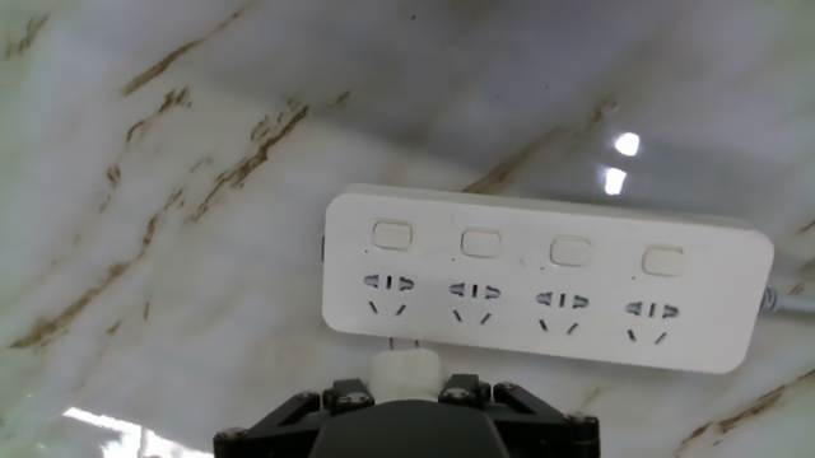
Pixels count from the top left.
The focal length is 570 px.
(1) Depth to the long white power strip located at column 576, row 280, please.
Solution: The camera is 10.8 inches from the long white power strip located at column 576, row 280.
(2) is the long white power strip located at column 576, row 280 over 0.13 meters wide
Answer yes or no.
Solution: No
